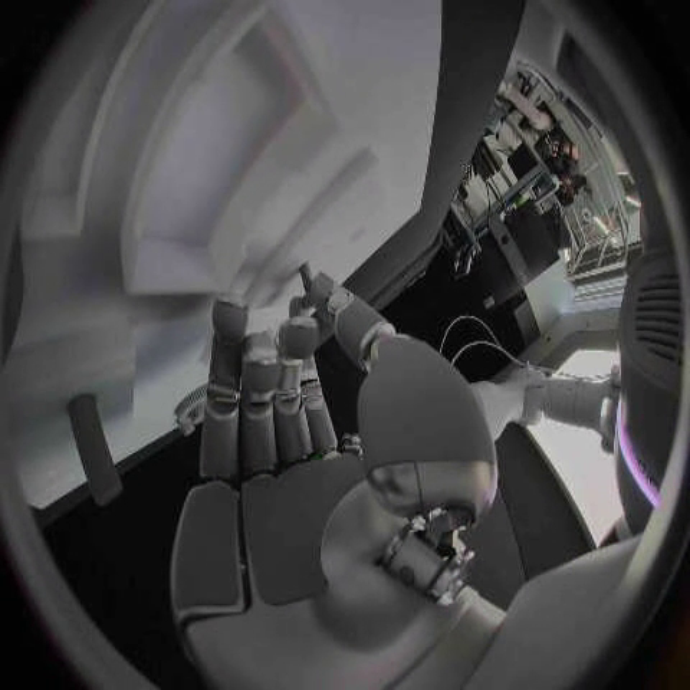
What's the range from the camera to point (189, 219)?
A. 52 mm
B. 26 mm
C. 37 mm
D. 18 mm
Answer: A.
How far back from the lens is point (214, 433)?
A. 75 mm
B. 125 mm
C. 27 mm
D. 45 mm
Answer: A.
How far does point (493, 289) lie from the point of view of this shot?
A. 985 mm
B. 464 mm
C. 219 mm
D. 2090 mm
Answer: A.
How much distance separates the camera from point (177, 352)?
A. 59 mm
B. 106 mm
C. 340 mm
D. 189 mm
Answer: B.
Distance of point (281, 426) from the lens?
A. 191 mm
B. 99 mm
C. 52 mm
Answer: B.
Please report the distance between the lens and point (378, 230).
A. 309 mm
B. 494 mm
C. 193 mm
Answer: C.
